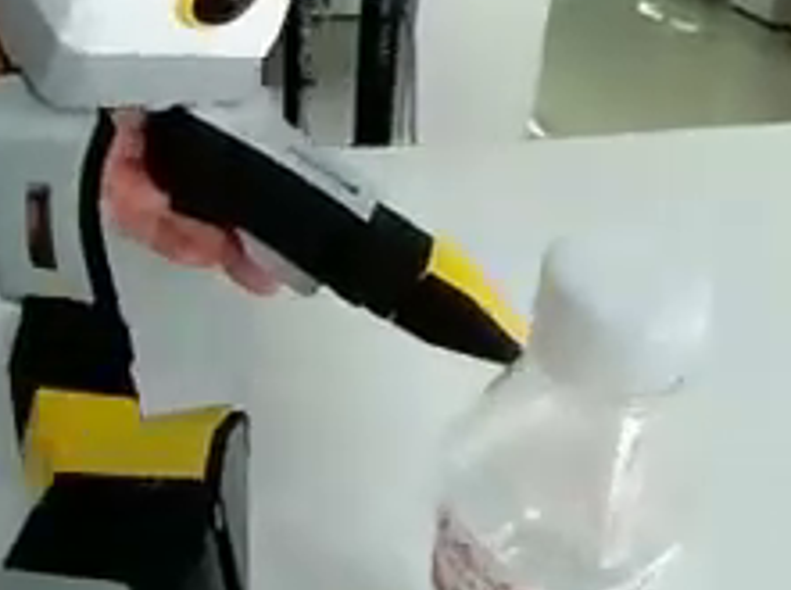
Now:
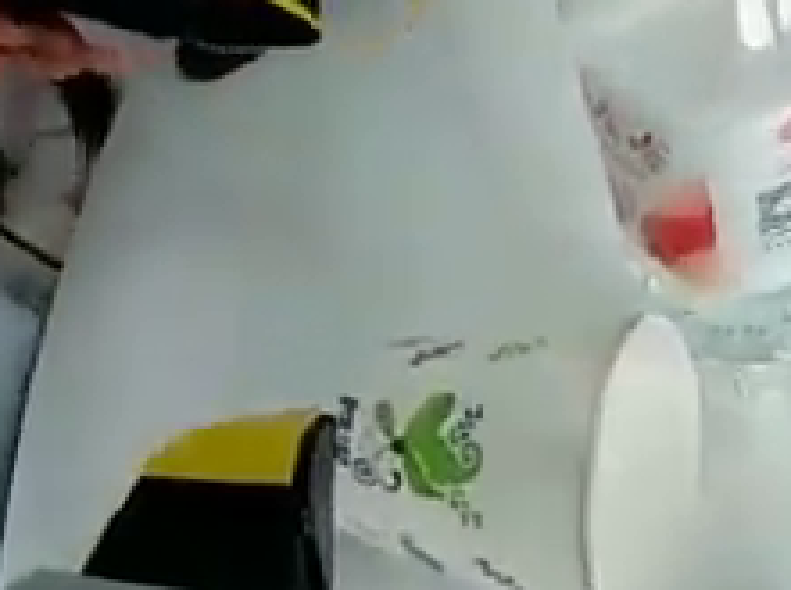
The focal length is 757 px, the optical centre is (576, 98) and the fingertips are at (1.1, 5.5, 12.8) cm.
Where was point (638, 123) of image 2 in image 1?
[500, 576]
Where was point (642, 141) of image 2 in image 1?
[498, 585]
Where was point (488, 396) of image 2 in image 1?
out of view
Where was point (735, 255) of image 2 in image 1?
out of view
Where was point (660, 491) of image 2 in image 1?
out of view
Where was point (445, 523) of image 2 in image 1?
out of view
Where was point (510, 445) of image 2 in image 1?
out of view
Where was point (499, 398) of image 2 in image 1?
out of view
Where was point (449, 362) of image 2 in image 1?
out of view
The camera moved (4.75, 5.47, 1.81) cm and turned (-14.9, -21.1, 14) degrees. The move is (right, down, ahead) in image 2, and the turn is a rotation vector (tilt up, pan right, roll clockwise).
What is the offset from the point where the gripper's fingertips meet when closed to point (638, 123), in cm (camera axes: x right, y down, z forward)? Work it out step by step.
In image 1: (500, 576)
Lens distortion: noticeable, but triangulation still works here
Without the rotation = (500, 576) rotated by (14.9, 21.1, -14) degrees = (865, 323)
Shift in x = 865 − 638 = 227 px
Pixels from centre = 865 − 576 = 289 px
Depth = (focal length × move right − pixels from centre × move ahead) / shift = (757 × 4.75 − 289 × 1.81) / 227 = (3595.75 − 523.09) / 227 = 3072.66 / 227 = 13.5 cm
Right of the camera = (x − centre x) × depth / focal length = (638 − 576) × 13.5 / 757 = 1.1 cm
Down from the camera = (y − centre y) × depth / focal length = (123 − 98) × 13.5 / 757 = 0.4 cm
Offset = (right, down, depth) − fingertips = (1.1, 0.4, 13.5) − (1.1, 5.5, 12.8) = (0.0, -5.1, 0.7) cm
Between the fingers? no
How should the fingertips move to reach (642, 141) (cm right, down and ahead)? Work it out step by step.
In image 1: (498, 585)
Lens distortion: noticeable, but triangulation still works here
Without the rotation = (498, 585) rotated by (14.9, 21.1, -14) degrees = (865, 331)
Shift in x = 865 − 642 = 223 px
Pixels from centre = 865 − 576 = 289 px
Depth = (focal length × move right − pixels from centre × move ahead) / shift = (757 × 4.75 − 289 × 1.81) / 223 = (3595.75 − 523.09) / 223 = 3072.66 / 223 = 13.8 cm
Right of the camera = (x − centre x) × depth / focal length = (642 − 576) × 13.8 / 757 = 1.2 cm
Down from the camera = (y − centre y) × depth / focal length = (141 − 98) × 13.8 / 757 = 0.8 cm
Offset = (right, down, depth) − fingertips = (1.2, 0.8, 13.8) − (1.1, 5.5, 12.8) = (0.1, -4.7, 1.0) cm
Between the fingers? no
